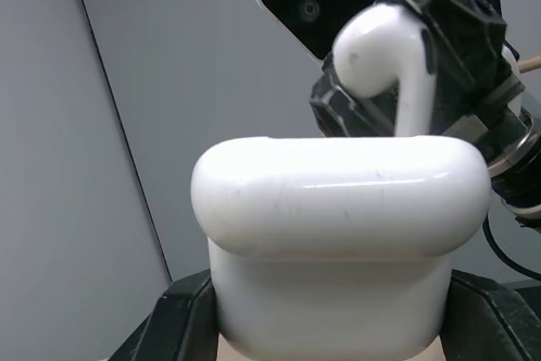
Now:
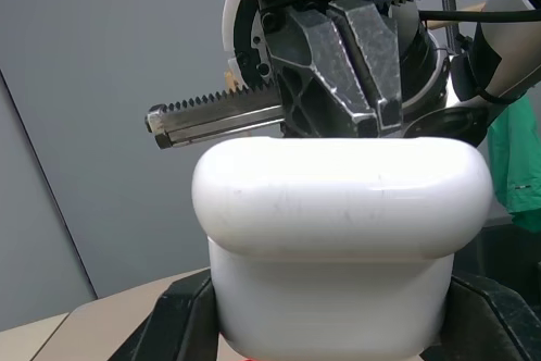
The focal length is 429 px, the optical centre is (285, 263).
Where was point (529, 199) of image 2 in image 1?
out of view
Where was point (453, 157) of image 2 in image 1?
on the gripper
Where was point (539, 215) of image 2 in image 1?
out of view
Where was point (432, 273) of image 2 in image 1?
on the gripper
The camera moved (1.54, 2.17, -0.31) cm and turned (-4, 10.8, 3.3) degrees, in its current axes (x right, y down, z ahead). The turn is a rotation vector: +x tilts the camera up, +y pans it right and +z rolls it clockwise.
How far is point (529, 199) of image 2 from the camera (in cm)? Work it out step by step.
In image 1: out of view, so can't triangulate
Estimated depth ≈ 78.1 cm
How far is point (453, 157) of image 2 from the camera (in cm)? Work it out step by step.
In image 1: it moves with the camera, so can't triangulate
Estimated depth ≈ 6.7 cm
